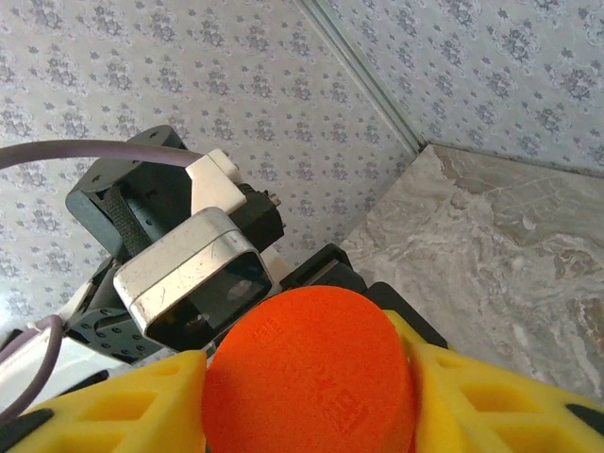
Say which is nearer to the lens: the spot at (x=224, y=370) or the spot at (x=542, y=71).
the spot at (x=224, y=370)

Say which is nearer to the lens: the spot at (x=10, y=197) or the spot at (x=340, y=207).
the spot at (x=10, y=197)

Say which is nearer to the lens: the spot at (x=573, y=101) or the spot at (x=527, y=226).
the spot at (x=573, y=101)

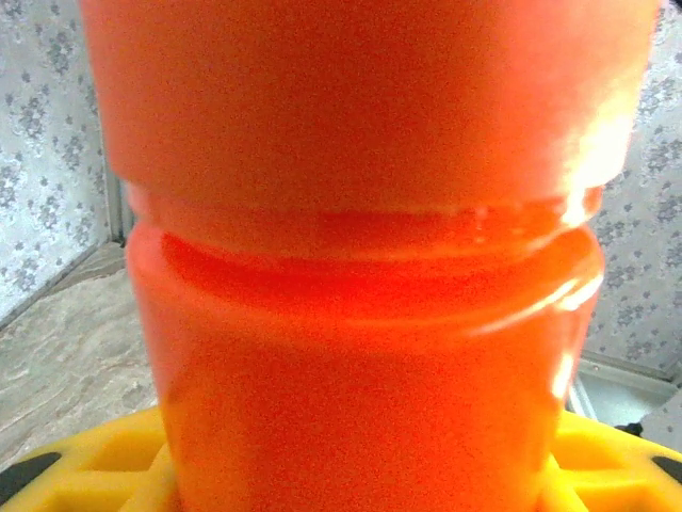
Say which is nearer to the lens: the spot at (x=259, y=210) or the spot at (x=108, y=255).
the spot at (x=259, y=210)

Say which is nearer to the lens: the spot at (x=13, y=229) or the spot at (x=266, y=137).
the spot at (x=266, y=137)

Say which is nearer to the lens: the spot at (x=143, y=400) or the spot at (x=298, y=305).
the spot at (x=298, y=305)

